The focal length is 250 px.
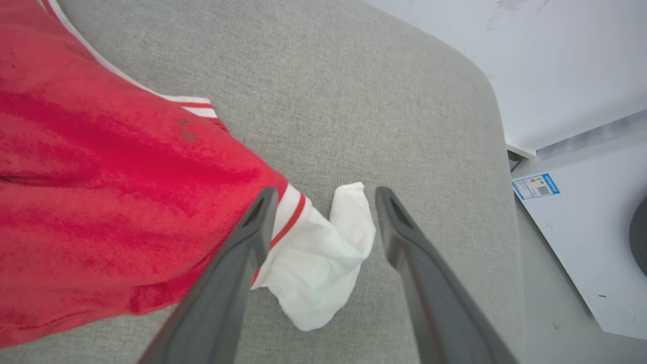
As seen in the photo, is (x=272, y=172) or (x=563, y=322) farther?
(x=563, y=322)

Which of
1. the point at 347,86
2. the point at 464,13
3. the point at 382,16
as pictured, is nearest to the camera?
the point at 347,86

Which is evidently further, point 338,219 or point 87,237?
point 338,219

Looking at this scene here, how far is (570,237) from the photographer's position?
0.725 meters

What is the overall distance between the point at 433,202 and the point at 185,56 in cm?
24.3

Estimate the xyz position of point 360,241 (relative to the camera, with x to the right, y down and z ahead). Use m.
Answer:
(0.024, 0.040, 0.158)

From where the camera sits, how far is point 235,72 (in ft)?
0.637

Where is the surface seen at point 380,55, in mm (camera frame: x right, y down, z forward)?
(63, -137, 269)

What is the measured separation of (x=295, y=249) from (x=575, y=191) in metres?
0.887

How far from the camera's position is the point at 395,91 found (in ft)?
0.846

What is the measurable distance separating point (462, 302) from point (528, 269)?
3.140 feet

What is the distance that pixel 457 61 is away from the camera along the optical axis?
341mm

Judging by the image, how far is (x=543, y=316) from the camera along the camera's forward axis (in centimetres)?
72.1

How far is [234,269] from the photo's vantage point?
7.3 cm

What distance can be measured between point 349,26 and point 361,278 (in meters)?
0.257

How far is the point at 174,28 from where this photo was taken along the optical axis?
7.39 inches

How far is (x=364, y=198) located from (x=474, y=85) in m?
0.269

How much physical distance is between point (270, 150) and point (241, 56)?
0.085 meters

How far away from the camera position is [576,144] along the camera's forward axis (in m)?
0.686

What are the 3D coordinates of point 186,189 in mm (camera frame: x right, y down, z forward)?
(-66, 5, 118)

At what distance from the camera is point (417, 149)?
24.5cm

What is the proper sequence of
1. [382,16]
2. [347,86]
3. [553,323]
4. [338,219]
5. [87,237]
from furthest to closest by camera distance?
1. [553,323]
2. [382,16]
3. [347,86]
4. [338,219]
5. [87,237]

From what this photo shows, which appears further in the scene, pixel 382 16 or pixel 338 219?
pixel 382 16
